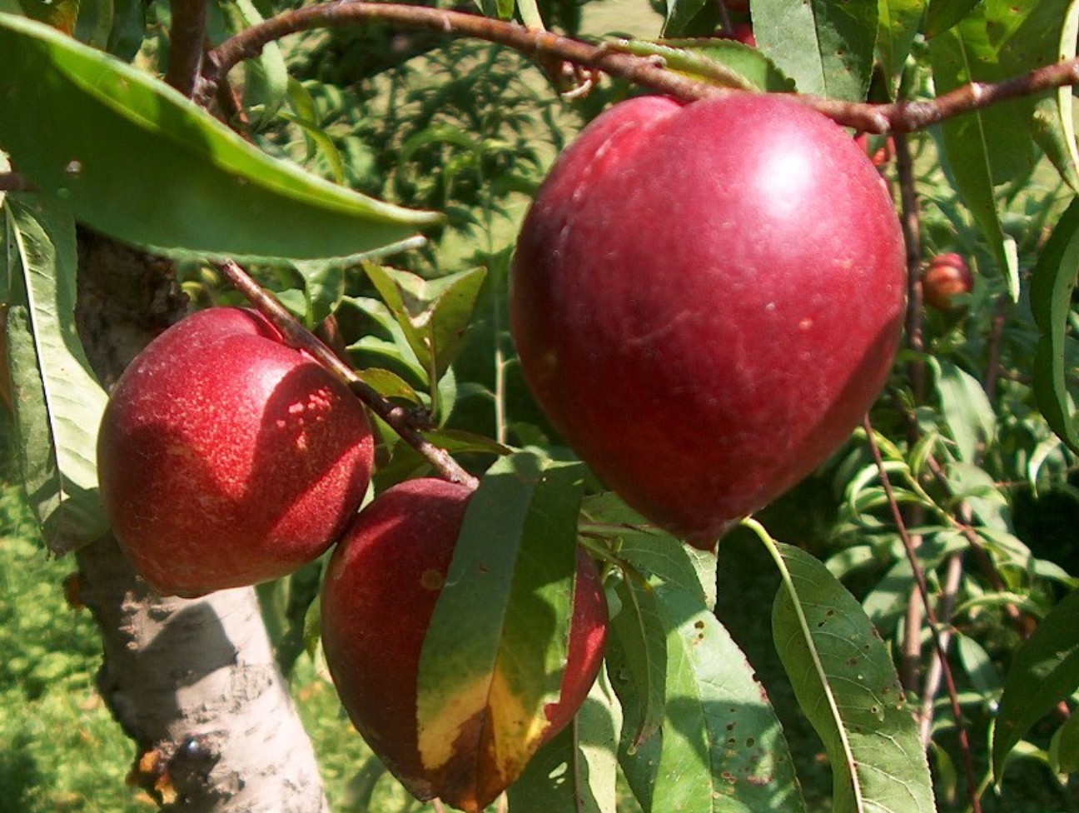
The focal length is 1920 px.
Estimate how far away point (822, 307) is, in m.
0.36
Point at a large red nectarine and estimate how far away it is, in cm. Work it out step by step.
Pixel: (709, 301)
Edges: (667, 525), (744, 94)
Size in pixels = √((744 - 667)² + (525 - 94)²) = 438 px
Real size ≈ 8.3 cm
Distance = focal length · real size / size in pixels = 1920 · 8.3 / 438 = 36.4 cm
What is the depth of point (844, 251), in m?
0.36
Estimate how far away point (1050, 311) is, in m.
0.44
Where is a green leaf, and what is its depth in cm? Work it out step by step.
Pixel: (504, 616)
Edges: (478, 791), (536, 455)
Size in pixels = √((536 - 478)² + (791 - 455)²) = 341 px
Real size ≈ 7.4 cm
Distance = focal length · real size / size in pixels = 1920 · 7.4 / 341 = 41.7 cm
